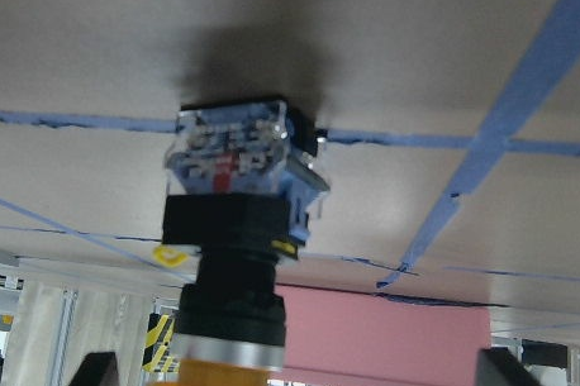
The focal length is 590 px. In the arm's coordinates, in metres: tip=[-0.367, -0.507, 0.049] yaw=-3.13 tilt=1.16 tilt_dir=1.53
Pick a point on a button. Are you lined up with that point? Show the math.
Button: at (231, 275)
Where the gripper would land, going straight down: (295, 353)
Gap right in the picture ≈ -0.019 m
Gap up in the picture ≈ 0.010 m
Picture right, in the arm's axes = (cos(yaw), sin(yaw)) = (cos(-3.13), sin(-3.13)) = (-1.000, -0.012)
Picture up, in the arm's axes = (-sin(yaw), cos(yaw)) = (0.012, -1.000)
Move = gap right * picture right + gap up * picture up = -0.019 * (-1.000, -0.012) + 0.010 * (0.012, -1.000) = (0.019, -0.010) m
Goal = tip + move = (-0.367, -0.507) + (0.019, -0.010) = (-0.348, -0.517) m
Distance to move = sqrt(0.019^2 + (-0.010)^2) = 0.021 m
Lined up (within 0.02 m)? 0.021 >= 0.02, so no
